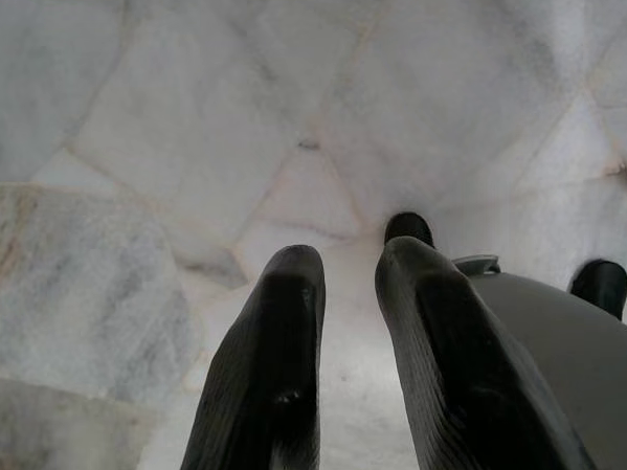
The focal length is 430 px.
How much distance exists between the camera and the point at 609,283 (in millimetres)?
598

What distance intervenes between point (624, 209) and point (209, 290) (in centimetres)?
63.9

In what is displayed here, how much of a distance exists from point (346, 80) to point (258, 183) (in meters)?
0.209

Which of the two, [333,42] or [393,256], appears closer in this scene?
[393,256]

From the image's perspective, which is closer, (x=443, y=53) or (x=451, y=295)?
(x=451, y=295)

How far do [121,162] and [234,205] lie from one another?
20.0 centimetres

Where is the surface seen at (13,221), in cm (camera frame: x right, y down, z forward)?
(-50.3, -2.3, 71.6)

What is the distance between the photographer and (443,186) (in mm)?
634

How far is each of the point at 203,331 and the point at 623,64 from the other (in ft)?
2.476

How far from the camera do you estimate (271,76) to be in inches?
25.68

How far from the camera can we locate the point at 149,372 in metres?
0.700

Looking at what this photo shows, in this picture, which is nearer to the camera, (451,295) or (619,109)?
(451,295)

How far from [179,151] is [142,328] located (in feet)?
0.965

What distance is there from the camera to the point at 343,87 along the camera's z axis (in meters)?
0.642

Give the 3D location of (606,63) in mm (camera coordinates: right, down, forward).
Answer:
(431, -253, 610)

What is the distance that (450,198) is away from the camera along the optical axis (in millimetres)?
634

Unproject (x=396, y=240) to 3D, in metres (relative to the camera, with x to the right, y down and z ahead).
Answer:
(0.019, 0.001, 0.098)

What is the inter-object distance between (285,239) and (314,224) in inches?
2.02

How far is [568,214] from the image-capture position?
61.8 cm

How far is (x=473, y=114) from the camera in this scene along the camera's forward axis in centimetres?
62.6

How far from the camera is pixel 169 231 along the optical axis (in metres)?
0.686
